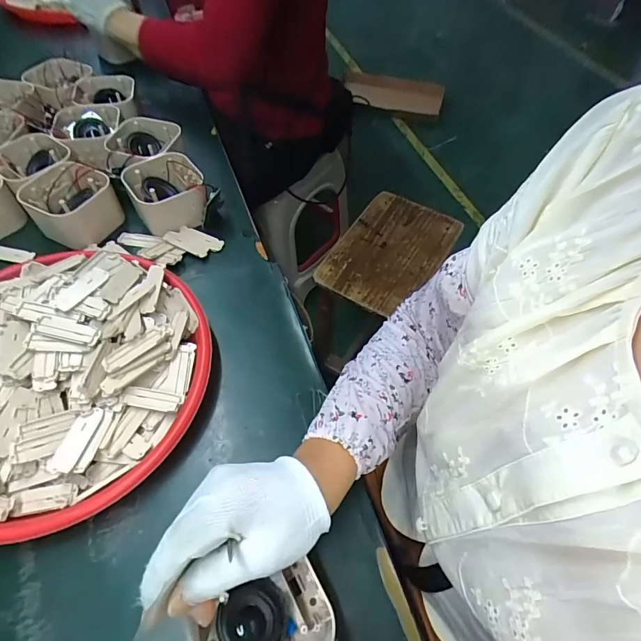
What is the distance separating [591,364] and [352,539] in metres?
0.24

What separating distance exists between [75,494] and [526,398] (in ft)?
1.19

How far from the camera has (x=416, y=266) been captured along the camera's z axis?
81.9 cm

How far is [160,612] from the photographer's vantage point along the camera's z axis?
0.23 metres

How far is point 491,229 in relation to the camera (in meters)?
0.31

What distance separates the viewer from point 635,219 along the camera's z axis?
0.21m

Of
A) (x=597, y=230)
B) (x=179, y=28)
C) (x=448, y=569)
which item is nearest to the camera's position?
(x=597, y=230)

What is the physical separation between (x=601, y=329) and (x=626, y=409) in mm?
42

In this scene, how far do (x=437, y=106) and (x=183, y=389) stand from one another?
2147 millimetres

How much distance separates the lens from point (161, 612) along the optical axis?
0.23 meters

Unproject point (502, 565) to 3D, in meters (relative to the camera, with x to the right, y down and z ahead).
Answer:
(0.109, 0.146, 0.236)

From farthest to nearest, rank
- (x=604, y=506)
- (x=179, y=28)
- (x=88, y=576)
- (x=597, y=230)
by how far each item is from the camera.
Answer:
(x=179, y=28) → (x=88, y=576) → (x=597, y=230) → (x=604, y=506)

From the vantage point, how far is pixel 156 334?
0.39 m

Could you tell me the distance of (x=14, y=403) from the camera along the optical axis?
1.135 feet

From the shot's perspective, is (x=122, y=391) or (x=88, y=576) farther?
(x=122, y=391)

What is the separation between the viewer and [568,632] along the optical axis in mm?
197

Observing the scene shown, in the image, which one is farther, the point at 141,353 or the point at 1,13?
the point at 1,13

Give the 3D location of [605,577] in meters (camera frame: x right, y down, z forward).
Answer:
(0.138, 0.124, 0.192)

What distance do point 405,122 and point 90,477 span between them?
6.727ft

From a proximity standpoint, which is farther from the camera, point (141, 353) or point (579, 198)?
point (141, 353)

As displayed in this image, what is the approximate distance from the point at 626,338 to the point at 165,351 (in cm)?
36.5

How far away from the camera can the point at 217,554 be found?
24.5 cm

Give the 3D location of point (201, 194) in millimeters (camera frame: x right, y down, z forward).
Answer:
(-149, -158, 495)
